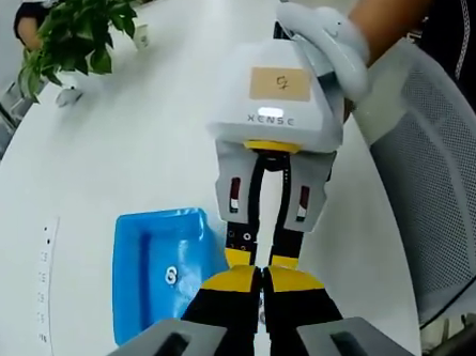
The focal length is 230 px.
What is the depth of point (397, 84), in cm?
32.4
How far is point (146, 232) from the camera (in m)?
0.273
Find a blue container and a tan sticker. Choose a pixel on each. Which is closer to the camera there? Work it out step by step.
Blue container: at (166, 251), depth ≈ 26.3 cm
Tan sticker: at (271, 82), depth ≈ 9.3 cm
Depths: 9.3 < 26.3
Answer: tan sticker
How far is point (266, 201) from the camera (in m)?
0.298
